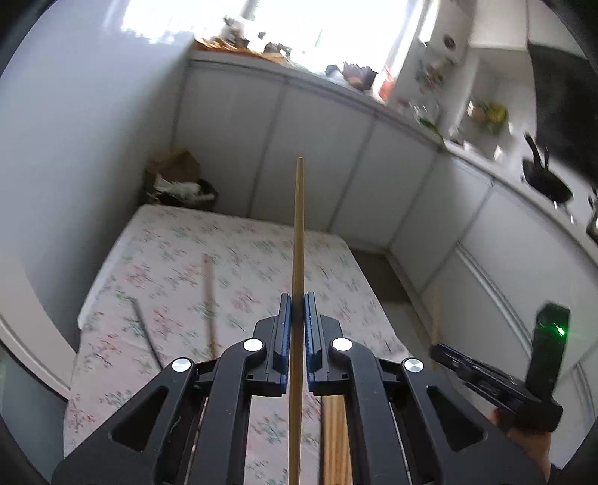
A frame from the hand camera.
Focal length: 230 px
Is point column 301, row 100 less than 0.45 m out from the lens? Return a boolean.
False
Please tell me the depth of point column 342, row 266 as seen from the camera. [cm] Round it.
57
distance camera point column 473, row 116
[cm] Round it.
97
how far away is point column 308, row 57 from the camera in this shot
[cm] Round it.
110
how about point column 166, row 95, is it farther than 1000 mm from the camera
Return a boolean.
False
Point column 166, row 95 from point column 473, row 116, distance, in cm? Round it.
164
